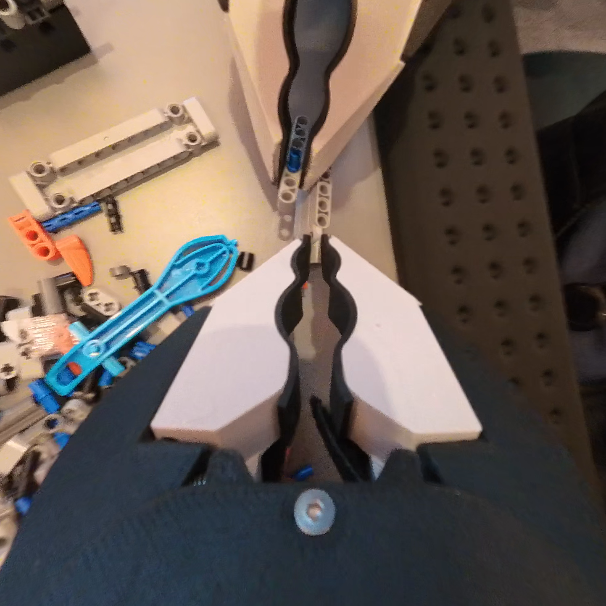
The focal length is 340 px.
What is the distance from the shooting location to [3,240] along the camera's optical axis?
0.154 metres

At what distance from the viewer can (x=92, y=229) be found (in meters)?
0.161

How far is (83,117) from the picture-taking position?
0.521 ft

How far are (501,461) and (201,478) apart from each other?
52 mm

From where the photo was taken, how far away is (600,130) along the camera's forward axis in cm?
19.1

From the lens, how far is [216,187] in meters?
0.171

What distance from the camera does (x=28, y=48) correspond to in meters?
0.140

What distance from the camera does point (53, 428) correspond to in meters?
0.150

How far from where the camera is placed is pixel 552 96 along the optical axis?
1.038 ft

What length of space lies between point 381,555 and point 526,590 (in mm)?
18

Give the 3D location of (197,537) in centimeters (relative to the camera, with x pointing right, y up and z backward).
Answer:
(-1.4, -3.2, -5.0)

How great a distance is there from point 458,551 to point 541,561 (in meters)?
0.011

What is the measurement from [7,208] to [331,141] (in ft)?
0.480

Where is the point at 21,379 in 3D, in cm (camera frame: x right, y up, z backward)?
(-12.1, -3.1, -15.5)

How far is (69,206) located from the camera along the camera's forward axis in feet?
0.503

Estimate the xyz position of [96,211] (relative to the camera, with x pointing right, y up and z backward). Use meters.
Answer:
(-0.095, 0.044, -0.158)

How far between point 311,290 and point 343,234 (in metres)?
0.036
